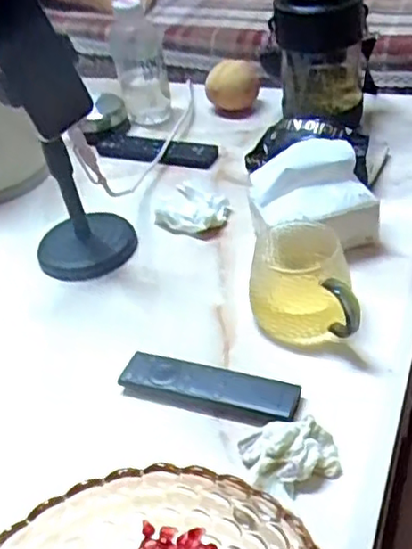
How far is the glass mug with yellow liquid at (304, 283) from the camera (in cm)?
61.2
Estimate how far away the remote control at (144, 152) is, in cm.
88.2
